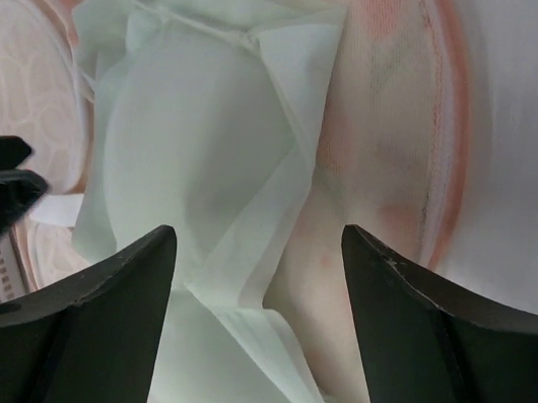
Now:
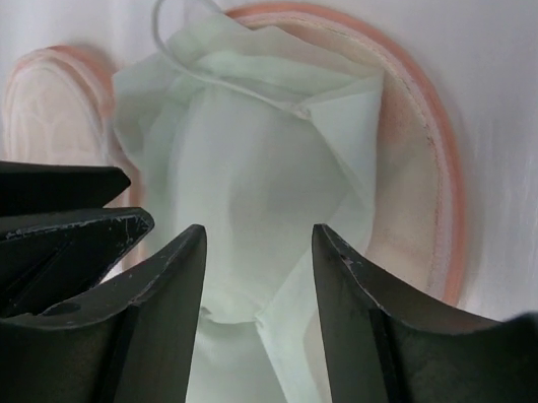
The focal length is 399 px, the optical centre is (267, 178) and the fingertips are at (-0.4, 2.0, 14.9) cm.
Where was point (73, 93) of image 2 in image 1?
[43, 27]
